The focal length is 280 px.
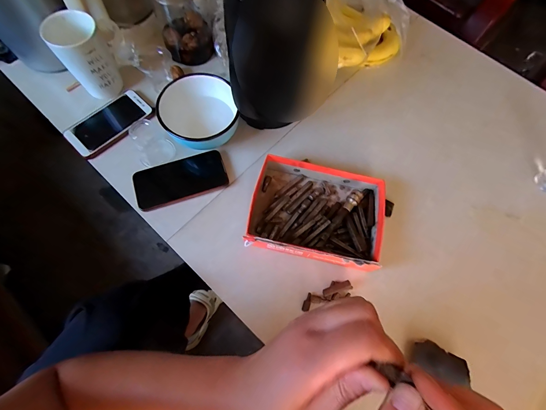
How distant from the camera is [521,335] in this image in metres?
0.435

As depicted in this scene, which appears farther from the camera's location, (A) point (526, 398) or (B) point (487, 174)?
(B) point (487, 174)

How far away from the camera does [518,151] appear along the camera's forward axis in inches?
23.19

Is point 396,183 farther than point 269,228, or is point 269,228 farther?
point 396,183

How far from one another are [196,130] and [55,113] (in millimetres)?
370

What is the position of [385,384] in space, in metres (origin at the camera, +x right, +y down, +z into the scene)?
(0.065, 0.105, 0.163)

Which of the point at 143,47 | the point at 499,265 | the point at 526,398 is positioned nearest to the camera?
the point at 526,398

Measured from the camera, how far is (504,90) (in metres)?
0.646

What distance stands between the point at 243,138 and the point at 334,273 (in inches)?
11.76

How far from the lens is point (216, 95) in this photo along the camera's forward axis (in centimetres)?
51.6

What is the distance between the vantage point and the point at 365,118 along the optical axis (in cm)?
57.4

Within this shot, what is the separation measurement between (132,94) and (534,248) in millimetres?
781

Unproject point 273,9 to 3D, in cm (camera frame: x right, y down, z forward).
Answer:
(0.1, -25.2, 36.1)

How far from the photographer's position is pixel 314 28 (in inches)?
16.48

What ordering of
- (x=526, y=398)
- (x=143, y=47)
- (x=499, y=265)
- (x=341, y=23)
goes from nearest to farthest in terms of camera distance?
1. (x=526, y=398)
2. (x=499, y=265)
3. (x=341, y=23)
4. (x=143, y=47)

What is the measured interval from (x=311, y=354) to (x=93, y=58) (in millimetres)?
542

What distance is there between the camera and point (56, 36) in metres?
0.443

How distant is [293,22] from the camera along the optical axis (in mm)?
393

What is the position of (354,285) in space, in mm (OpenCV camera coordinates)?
(132, 130, 453)

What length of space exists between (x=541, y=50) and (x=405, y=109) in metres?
1.199

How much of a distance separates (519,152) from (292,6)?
0.557 m

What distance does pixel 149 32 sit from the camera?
0.581 m
